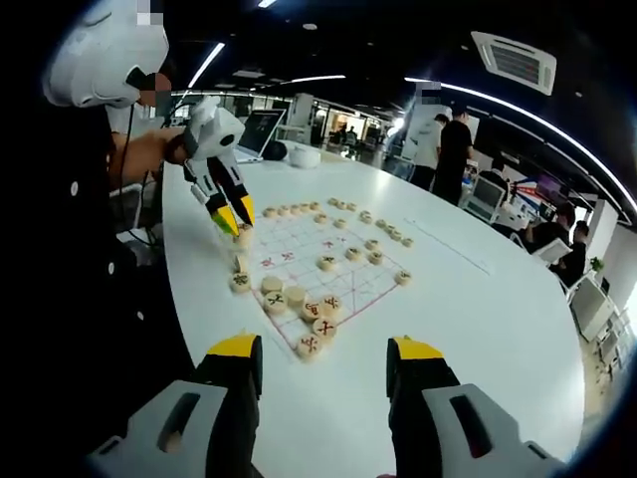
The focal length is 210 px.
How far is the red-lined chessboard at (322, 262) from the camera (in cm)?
34.1
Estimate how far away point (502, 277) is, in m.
0.403
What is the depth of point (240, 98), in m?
4.541
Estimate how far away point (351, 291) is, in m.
0.285
